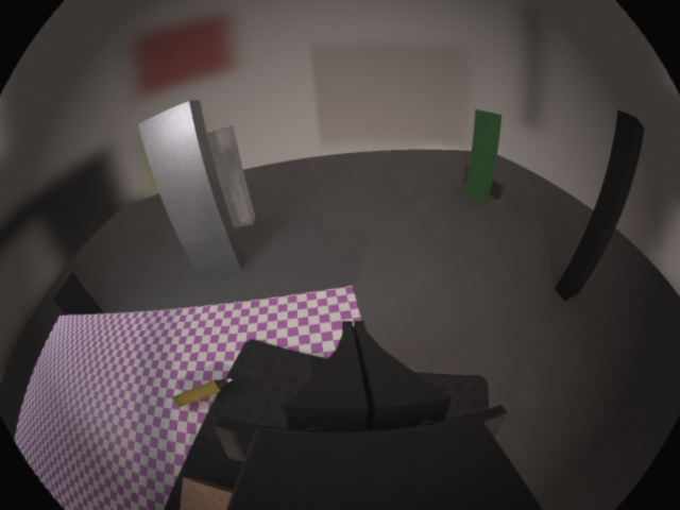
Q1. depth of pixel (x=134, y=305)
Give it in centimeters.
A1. 136.6 cm.

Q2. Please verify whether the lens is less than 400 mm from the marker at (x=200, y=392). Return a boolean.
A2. True

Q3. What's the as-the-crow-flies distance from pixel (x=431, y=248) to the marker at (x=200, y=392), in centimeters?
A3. 170.8 cm.

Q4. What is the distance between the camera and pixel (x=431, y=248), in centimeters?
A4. 168.2 cm.

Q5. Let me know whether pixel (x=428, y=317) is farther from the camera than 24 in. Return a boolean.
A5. True

